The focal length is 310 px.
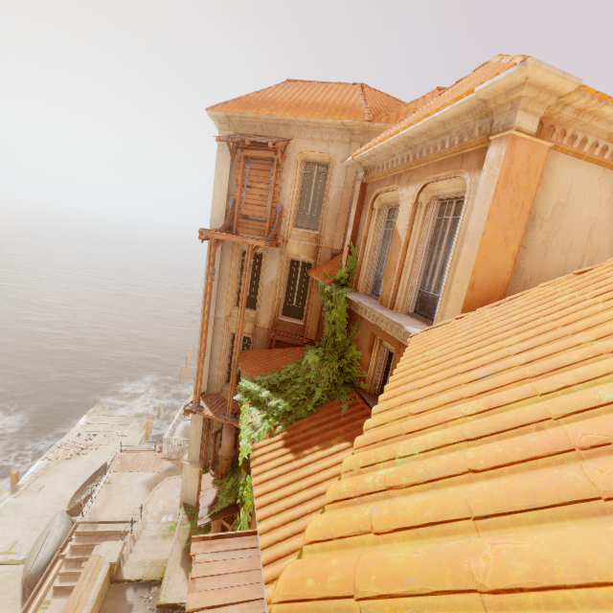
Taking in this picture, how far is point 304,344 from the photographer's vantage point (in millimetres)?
12891

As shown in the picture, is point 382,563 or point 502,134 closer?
point 382,563

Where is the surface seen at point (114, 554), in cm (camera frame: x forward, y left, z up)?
(1215, 761, -981)

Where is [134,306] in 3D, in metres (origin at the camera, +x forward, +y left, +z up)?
(79.69, 44.70, 0.12)

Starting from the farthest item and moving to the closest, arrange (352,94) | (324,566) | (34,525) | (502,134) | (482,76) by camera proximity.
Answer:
(34,525)
(352,94)
(482,76)
(502,134)
(324,566)

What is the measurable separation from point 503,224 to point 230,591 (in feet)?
23.5

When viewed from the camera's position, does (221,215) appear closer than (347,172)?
No

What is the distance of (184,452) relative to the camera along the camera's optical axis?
1600cm

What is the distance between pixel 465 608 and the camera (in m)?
0.82

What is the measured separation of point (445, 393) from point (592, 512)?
1.40m

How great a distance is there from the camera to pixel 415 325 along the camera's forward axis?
6.18 metres

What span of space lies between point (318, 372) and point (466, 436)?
8037 millimetres

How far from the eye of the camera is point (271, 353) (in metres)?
12.4

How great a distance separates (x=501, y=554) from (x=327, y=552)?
0.71 m

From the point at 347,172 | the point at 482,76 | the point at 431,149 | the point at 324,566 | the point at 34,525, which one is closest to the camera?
the point at 324,566

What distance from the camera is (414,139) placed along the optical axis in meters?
6.55

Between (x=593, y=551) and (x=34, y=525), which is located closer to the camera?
(x=593, y=551)

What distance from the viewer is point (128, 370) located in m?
47.1

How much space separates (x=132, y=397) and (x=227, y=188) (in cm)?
3658

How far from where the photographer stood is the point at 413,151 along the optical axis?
6.84 metres

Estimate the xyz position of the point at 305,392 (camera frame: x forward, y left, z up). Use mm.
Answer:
(8844, 41, -2473)

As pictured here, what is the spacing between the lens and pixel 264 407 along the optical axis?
29.5ft

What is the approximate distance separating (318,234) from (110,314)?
242 ft
